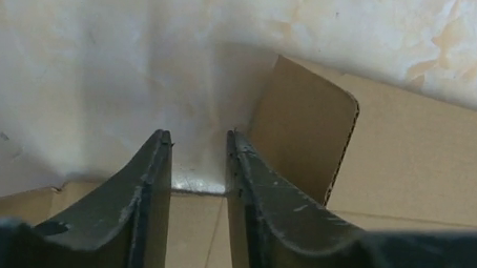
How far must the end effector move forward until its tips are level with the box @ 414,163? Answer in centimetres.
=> 2.7 cm.
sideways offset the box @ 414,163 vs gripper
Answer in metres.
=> My estimate is 0.101 m right.
